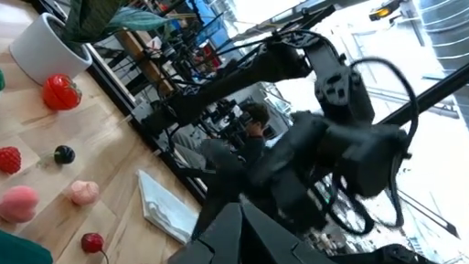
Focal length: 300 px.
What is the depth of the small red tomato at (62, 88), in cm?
44.2
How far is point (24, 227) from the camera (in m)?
0.28
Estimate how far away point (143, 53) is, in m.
1.74
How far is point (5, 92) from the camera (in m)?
0.38
